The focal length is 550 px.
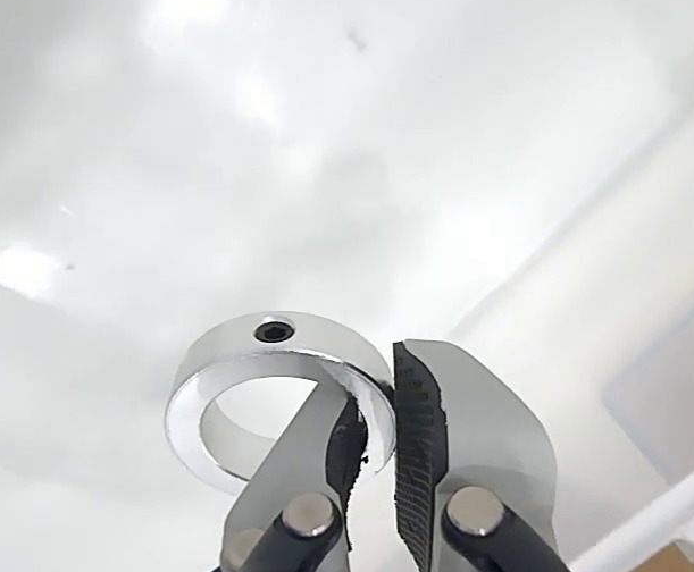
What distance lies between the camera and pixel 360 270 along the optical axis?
177mm

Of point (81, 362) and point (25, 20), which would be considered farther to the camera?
point (81, 362)

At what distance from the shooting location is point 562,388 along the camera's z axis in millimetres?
228

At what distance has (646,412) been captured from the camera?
0.212 m

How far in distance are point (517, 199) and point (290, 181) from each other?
71mm

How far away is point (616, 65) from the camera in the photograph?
0.159m

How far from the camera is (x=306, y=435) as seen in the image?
11.0 centimetres

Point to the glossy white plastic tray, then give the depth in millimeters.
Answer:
[63, 85], 137 millimeters

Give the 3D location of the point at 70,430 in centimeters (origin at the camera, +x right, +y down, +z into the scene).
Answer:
(-9.1, 4.8, 18.5)

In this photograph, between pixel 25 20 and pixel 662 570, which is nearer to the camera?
pixel 25 20

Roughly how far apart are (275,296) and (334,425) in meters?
0.070

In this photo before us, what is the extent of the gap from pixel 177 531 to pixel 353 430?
14.1 cm

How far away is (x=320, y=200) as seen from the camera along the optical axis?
162 millimetres

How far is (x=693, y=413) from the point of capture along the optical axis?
19.6 centimetres

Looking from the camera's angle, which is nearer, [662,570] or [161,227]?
[161,227]

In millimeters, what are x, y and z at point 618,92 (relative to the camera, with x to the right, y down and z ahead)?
(79, -58, 164)

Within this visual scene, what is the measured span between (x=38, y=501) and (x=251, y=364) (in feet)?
0.426

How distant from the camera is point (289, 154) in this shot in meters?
0.154
